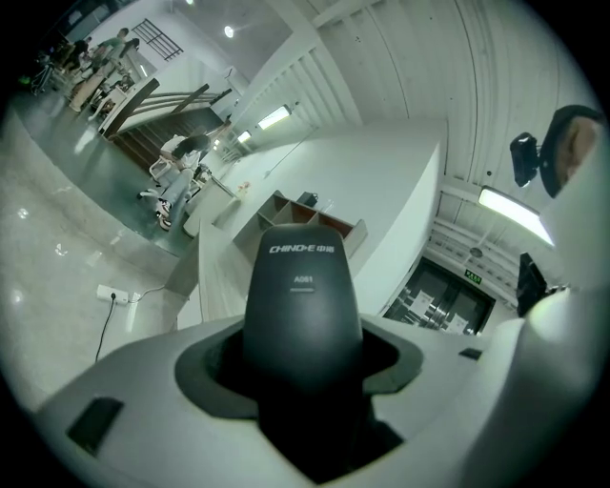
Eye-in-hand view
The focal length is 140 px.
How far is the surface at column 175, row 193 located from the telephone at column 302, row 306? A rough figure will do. 1.7 meters
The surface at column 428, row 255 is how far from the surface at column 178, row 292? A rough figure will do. 4.1 meters
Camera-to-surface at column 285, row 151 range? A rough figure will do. 2.2 meters
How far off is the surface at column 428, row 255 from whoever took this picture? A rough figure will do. 2.5 meters
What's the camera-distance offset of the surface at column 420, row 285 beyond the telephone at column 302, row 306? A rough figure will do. 2.4 meters
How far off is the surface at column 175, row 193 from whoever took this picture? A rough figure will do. 1.1 meters
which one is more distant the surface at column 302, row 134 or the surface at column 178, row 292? the surface at column 302, row 134
